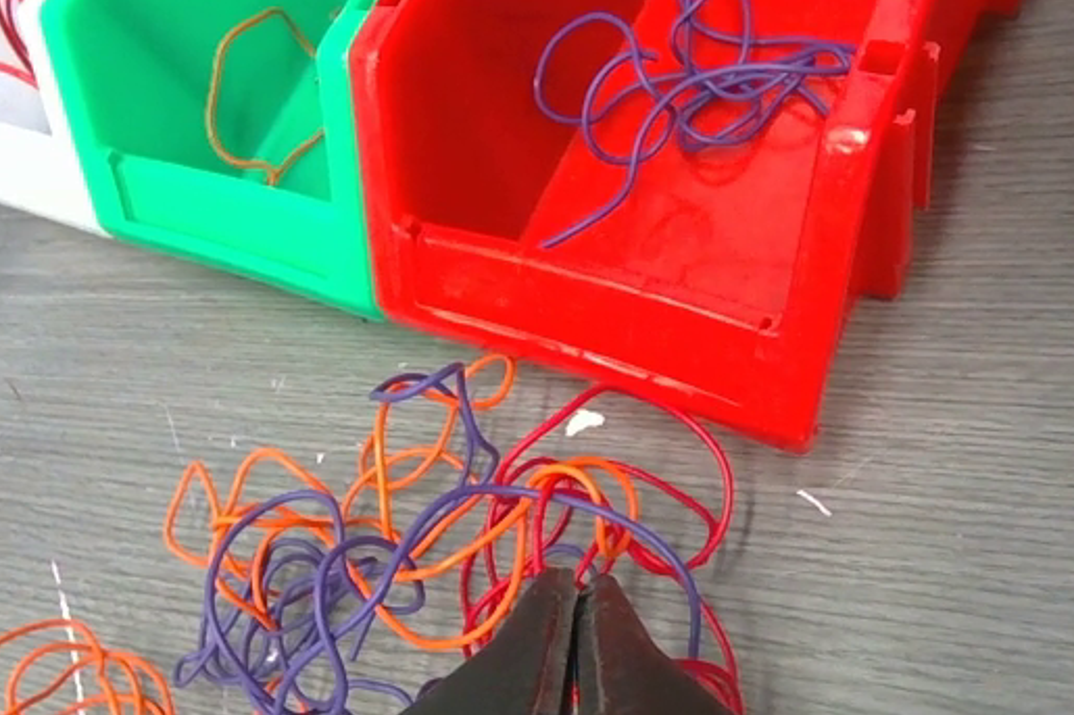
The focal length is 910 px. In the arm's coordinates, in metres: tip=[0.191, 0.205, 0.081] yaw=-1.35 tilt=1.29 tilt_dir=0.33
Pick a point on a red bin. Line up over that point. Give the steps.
Red bin: pixel (682, 305)
Going straight down, the gripper lands at: (683, 671)
Error right in the picture ≈ 0.015 m
Error up in the picture ≈ 0.068 m
Picture right, in the arm's axes = (cos(yaw), sin(yaw)) = (cos(-1.35), sin(-1.35)) = (0.219, -0.976)
Picture up, in the arm's axes = (-sin(yaw), cos(yaw)) = (0.976, 0.219)
Move = error right × picture right + error up × picture up = 0.015 × (0.219, -0.976) + 0.068 × (0.976, 0.219) = (0.070, 0.000) m
New position = tip + move = (0.191, 0.205) + (0.070, 0.000) = (0.261, 0.205) m
Distance to move = √(0.070² + 0.000²) = 0.070 m
Lined up before moving (within 0.02 m)? 0.070 ≥ 0.02, so no
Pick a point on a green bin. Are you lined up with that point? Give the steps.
Green bin: pixel (136, 26)
Going straight down, the gripper lands at: (683, 671)
Error right in the picture ≈ -0.140 m
Error up in the picture ≈ 0.189 m
Picture right, in the arm's axes = (cos(yaw), sin(yaw)) = (cos(-1.35), sin(-1.35)) = (0.219, -0.976)
Picture up, in the arm's axes = (-sin(yaw), cos(yaw)) = (0.976, 0.219)
Move = error right × picture right + error up × picture up = -0.140 × (0.219, -0.976) + 0.189 × (0.976, 0.219) = (0.154, 0.178) m
New position = tip + move = (0.191, 0.205) + (0.154, 0.178) = (0.345, 0.383) m
Distance to move = √(0.154² + 0.178²) = 0.235 m
Lined up (within 0.02 m)? 0.235 ≥ 0.02, so no
